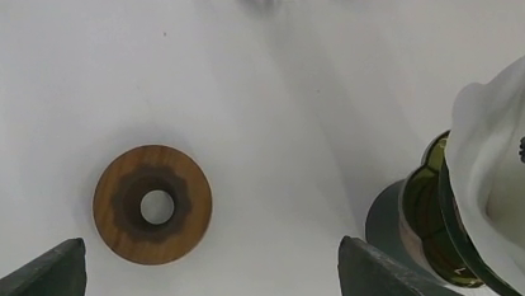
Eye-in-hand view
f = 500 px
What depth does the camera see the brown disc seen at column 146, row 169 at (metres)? Maybe 0.414 m.
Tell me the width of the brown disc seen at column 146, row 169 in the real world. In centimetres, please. About 9.7 cm, judging by the image.
